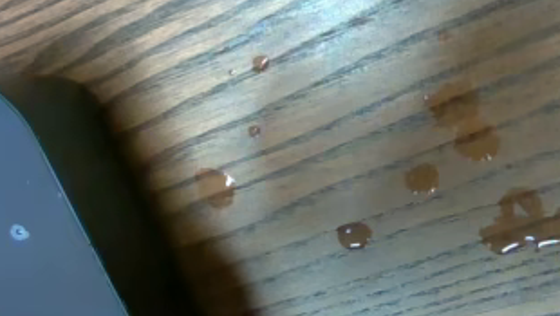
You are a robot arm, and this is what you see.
Query: What is the distance between the camera and the spot at pixel (53, 248)? Tell me briefly.
Result: Its depth is about 7.5 in.
Query: Okay, the spot at pixel (221, 141) versus the spot at pixel (116, 277): which one's closer to the camera? Tell me briefly.
Result: The spot at pixel (116, 277) is nearer the lens.
Query: How far does the spot at pixel (221, 141) sit from the spot at pixel (116, 277)? Tell me briefly.
Result: Estimated: 1.9 in.
Query: Give me the range from the camera to the spot at pixel (0, 199). Tell me briefly.
Result: About 7.5 in.
Query: How far from the camera would you say the spot at pixel (522, 194) is? Tell me briefly.
Result: Maybe 6.2 in.
